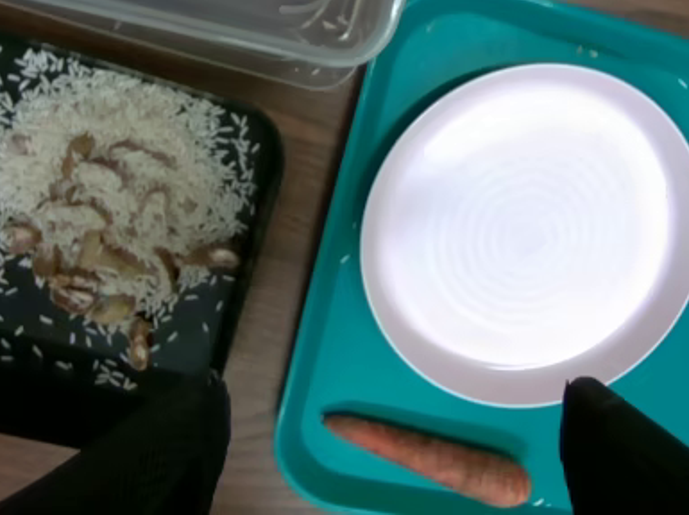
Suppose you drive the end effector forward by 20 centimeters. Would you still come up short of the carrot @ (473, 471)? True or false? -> False.
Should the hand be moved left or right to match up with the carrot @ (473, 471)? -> Right.
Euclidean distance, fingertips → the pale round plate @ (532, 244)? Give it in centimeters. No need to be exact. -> 23 centimeters.
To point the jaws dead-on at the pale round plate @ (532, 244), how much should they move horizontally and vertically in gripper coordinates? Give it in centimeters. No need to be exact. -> Right 7 centimeters / down 9 centimeters.
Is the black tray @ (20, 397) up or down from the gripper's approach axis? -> Down.
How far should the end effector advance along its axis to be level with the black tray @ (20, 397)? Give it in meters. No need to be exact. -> 0.16 meters.
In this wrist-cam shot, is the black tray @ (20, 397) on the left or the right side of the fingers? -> Left.
